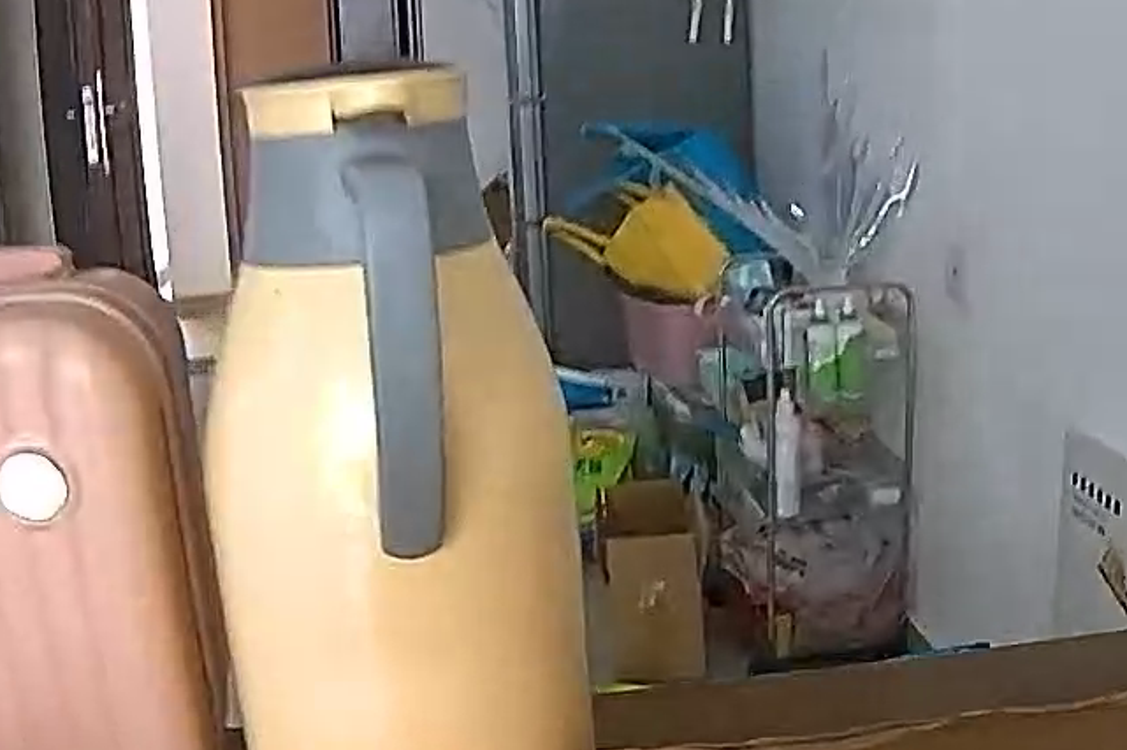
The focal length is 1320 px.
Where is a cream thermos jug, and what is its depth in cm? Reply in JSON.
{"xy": [384, 431], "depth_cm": 39.0}
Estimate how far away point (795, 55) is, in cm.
264.5
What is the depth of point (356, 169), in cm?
38.8
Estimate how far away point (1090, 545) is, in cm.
156.8
